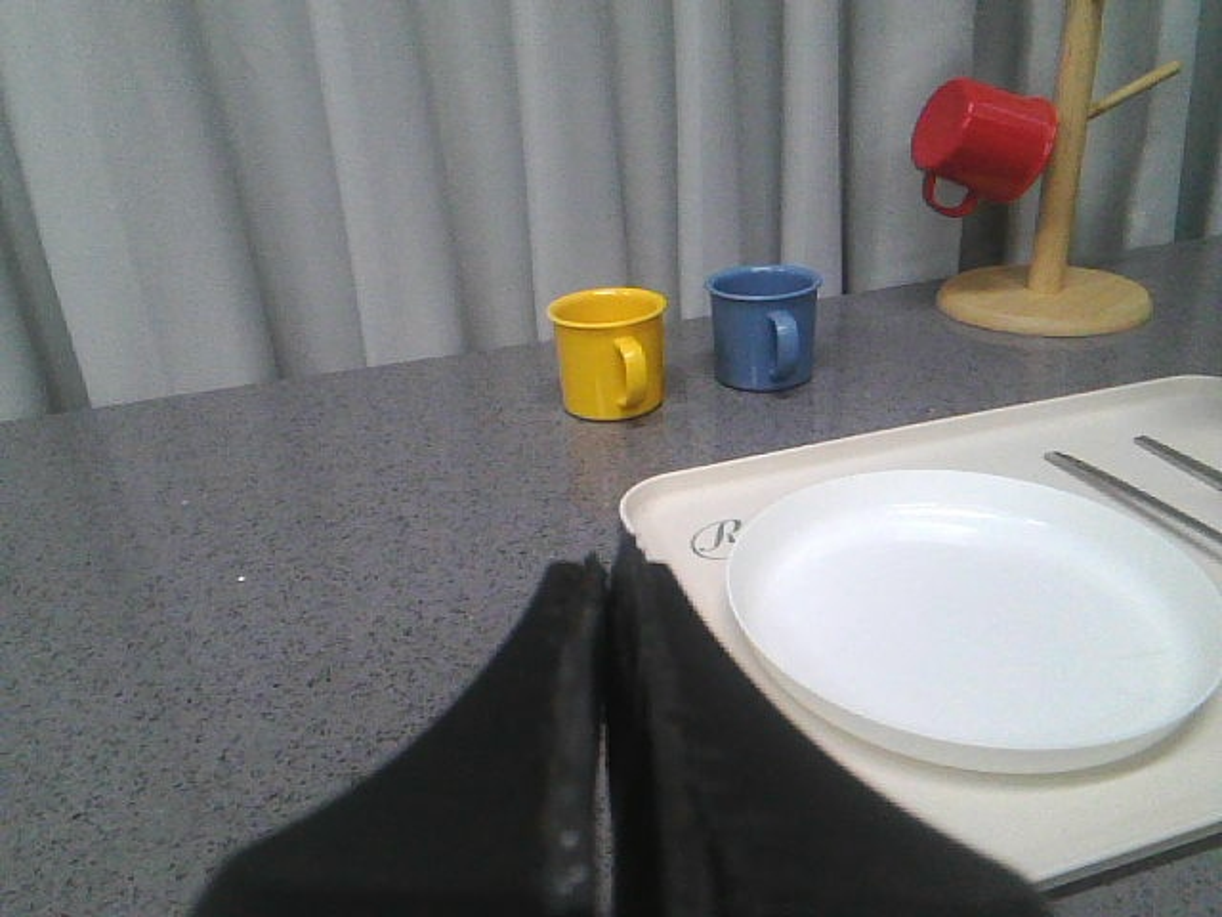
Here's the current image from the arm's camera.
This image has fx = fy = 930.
the tray camera depth	29 cm.
the yellow mug width (real)	7 cm.
